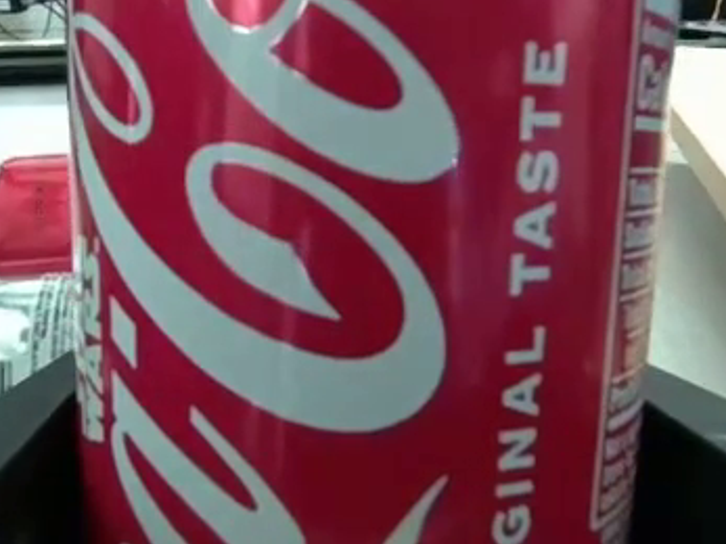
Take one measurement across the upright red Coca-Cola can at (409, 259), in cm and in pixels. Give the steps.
Physical size ≈ 5.6 cm
Edge pixels: (76, 259), (651, 259)
Size in the image = 651 − 76 = 575 px
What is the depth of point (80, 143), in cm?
6.6
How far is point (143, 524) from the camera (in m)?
0.07
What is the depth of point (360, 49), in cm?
5.2
